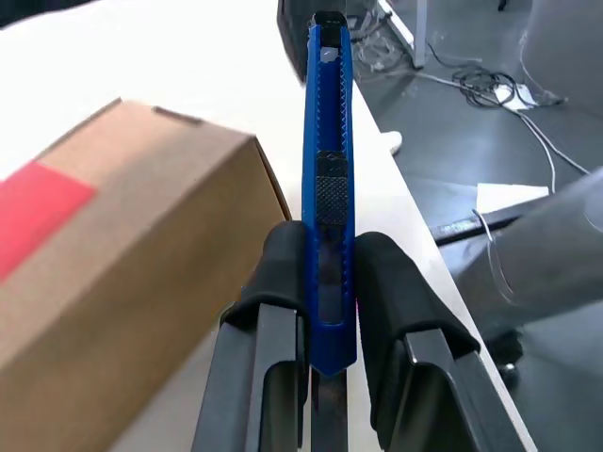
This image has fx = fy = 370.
how far behind the surface at (157, 157), depth-wise, is the surface at (464, 75), in cm? Answer in JSON. Answer: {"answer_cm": 128.7}
Find the blue cutter and give the pixel. Answer in JSON. Answer: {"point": [326, 169]}
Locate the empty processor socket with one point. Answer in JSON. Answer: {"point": null}
